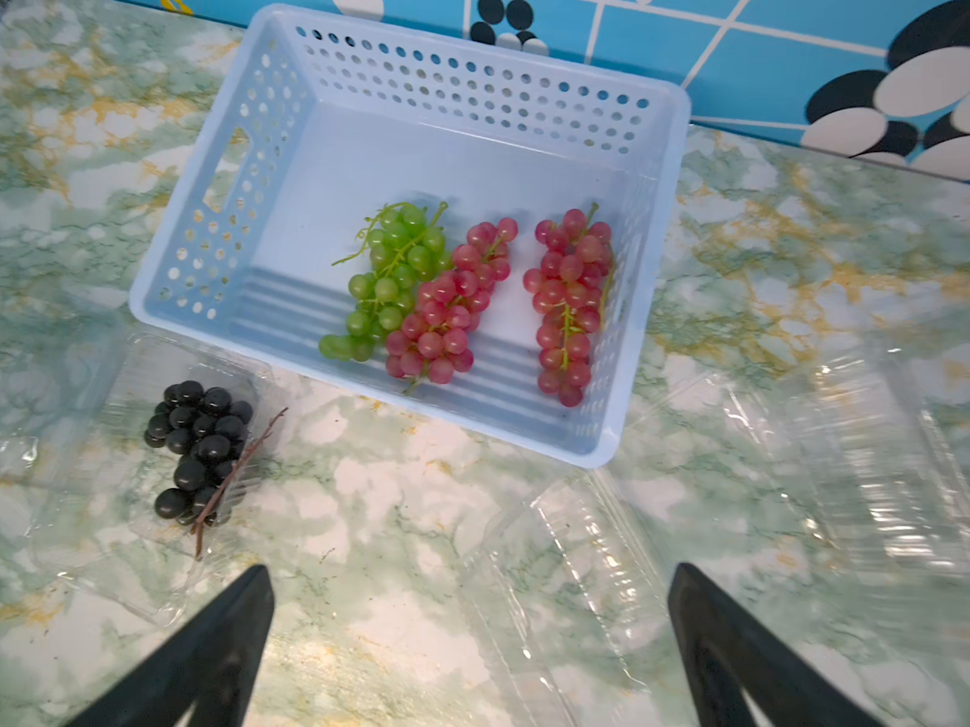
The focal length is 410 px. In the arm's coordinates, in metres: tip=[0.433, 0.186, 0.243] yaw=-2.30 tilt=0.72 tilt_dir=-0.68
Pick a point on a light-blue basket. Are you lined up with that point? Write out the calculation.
Light-blue basket: at (460, 82)
Spot straight below the gripper: (474, 504)
Offset right in the image ≈ -0.011 m
Offset up in the image ≈ 0.314 m
Image right, in the arm's axes = (cos(yaw), sin(yaw)) = (cos(-2.30), sin(-2.30)) = (-0.666, -0.746)
Image up, in the arm's axes = (-sin(yaw), cos(yaw)) = (0.746, -0.666)
Move = offset right × image right + offset up × image up = -0.011 × (-0.666, -0.746) + 0.314 × (0.746, -0.666) = (0.242, -0.201) m
New position = tip + move = (0.433, 0.186) + (0.242, -0.201) = (0.675, -0.015) m
Length of the move = √(0.242² + (-0.201)²) = 0.315 m
Lined up (within 0.02 m)? 0.315 ≥ 0.02, so no
